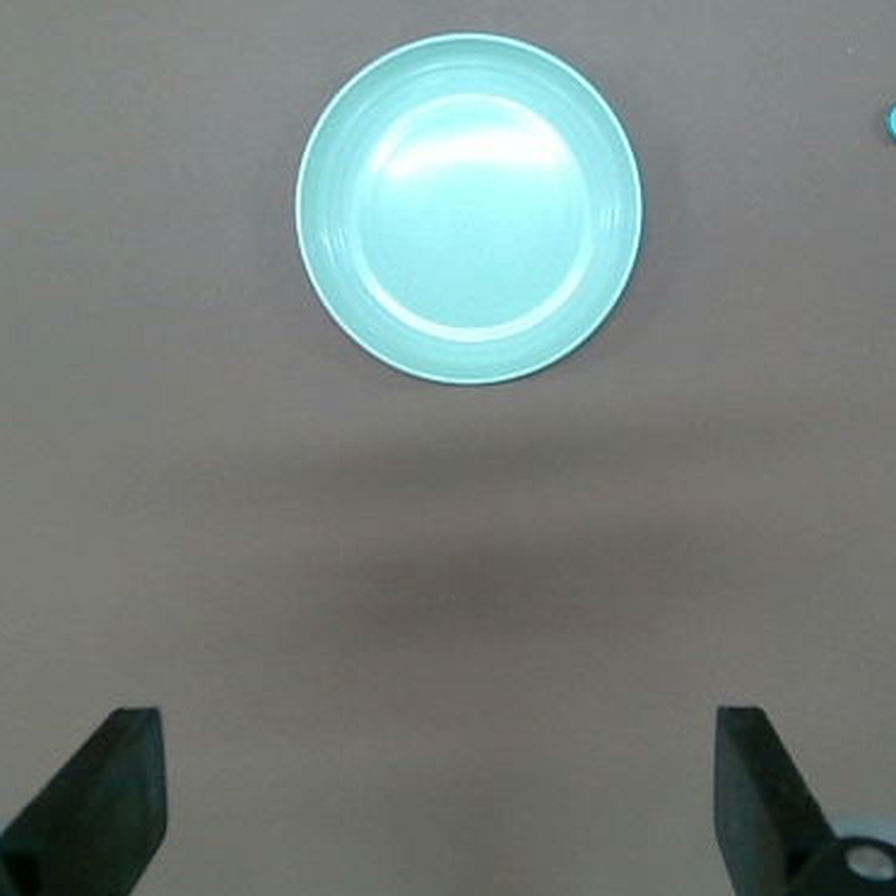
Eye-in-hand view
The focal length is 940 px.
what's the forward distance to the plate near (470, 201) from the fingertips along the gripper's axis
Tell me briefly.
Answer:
About 398 mm along the axis.
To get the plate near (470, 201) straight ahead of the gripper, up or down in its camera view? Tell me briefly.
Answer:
Up, in the camera frame.
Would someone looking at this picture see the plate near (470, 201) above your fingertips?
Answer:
Yes.
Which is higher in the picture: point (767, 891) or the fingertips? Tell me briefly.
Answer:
In the picture, the fingertips appear higher than point (767, 891).
